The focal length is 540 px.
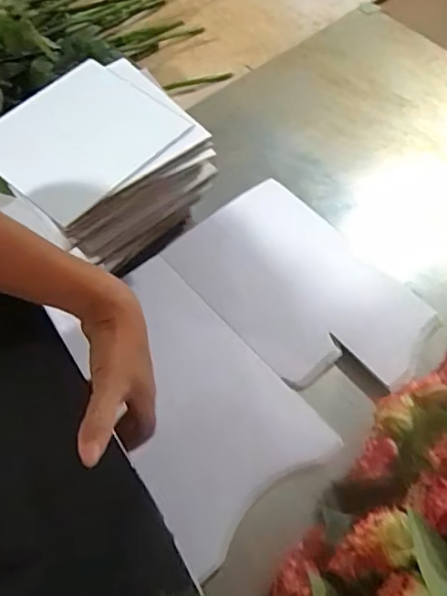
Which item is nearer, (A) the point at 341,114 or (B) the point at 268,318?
(B) the point at 268,318

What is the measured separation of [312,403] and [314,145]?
370 millimetres

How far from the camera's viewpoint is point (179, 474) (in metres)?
0.53

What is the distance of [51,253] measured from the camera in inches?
14.26

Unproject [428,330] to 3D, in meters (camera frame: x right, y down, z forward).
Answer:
(0.222, 0.034, 0.616)

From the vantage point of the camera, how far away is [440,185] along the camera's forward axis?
73.0 cm

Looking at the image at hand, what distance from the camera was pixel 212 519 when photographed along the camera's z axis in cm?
50.6

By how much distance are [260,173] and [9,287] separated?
0.42m

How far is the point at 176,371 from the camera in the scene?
58.0 centimetres

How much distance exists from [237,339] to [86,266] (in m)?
0.25

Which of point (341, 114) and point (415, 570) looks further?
point (341, 114)

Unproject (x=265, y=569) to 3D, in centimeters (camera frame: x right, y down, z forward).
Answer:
(3.6, 23.8, 50.2)

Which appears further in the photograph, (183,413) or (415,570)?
(183,413)

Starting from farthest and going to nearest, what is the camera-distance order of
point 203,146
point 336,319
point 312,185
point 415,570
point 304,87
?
point 304,87 → point 312,185 → point 336,319 → point 203,146 → point 415,570

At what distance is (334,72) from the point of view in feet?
2.69

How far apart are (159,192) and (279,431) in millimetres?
271

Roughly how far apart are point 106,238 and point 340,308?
0.883 feet

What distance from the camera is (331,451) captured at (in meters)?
0.54

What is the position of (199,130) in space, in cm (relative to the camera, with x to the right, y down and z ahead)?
(-2.5, -17.2, 54.5)

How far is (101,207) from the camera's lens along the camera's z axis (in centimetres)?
52.7

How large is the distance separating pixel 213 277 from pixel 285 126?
27.7 centimetres

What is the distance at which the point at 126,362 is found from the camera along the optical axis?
38.4 centimetres

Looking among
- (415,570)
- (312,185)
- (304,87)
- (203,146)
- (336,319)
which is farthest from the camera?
(304,87)
